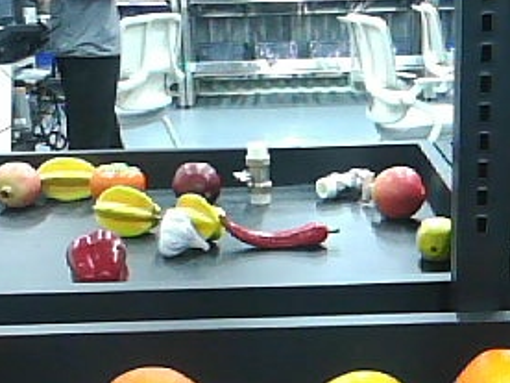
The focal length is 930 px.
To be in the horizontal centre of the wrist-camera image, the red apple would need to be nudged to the left.
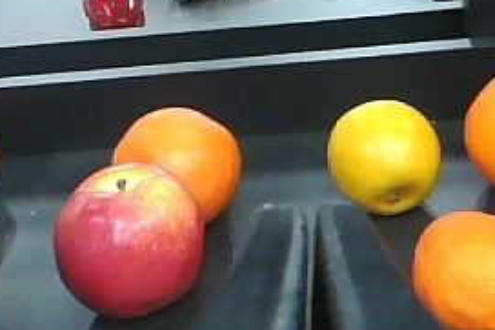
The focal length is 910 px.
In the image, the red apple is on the left.
